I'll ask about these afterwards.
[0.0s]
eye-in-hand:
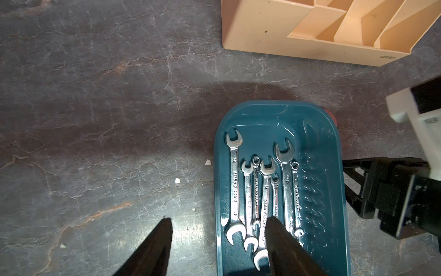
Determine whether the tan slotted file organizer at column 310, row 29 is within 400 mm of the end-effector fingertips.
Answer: yep
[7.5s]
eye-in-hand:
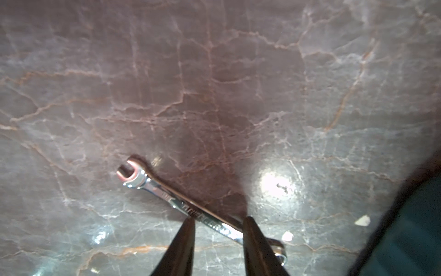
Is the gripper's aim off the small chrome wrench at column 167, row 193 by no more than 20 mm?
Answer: nope
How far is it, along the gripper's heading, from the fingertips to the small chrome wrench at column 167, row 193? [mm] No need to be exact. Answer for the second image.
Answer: 8 mm
